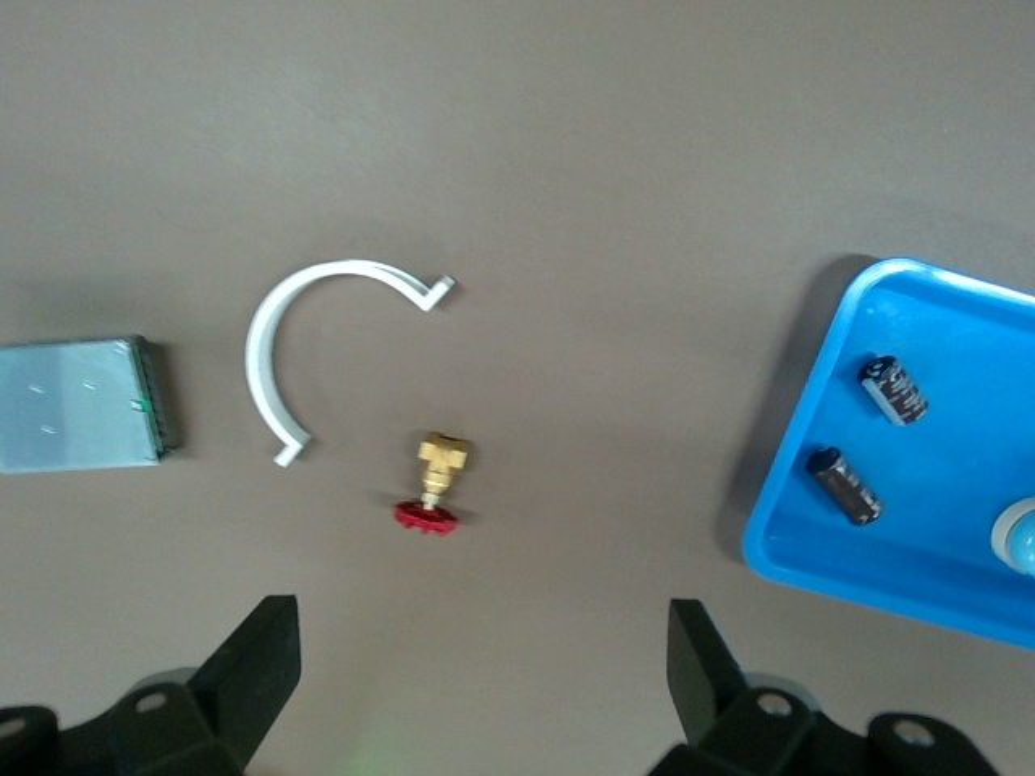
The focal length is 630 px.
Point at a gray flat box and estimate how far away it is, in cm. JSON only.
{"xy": [80, 406], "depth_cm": 47.2}
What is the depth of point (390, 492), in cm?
52.3
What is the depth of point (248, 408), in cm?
50.7
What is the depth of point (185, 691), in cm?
11.2
